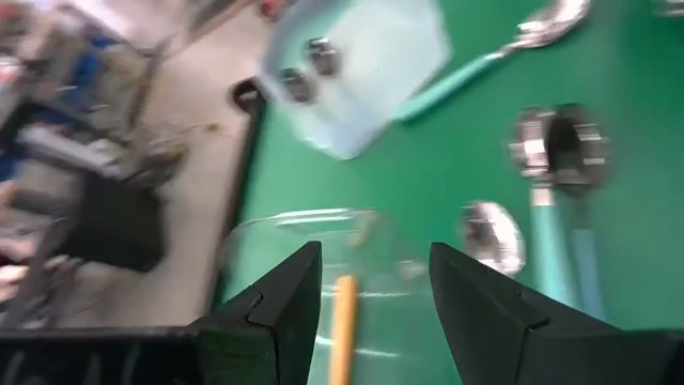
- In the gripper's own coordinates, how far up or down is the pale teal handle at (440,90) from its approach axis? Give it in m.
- 0.036 m up
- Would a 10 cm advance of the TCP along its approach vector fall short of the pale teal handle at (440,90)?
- yes
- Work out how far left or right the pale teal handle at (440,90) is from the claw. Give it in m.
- 0.085 m right
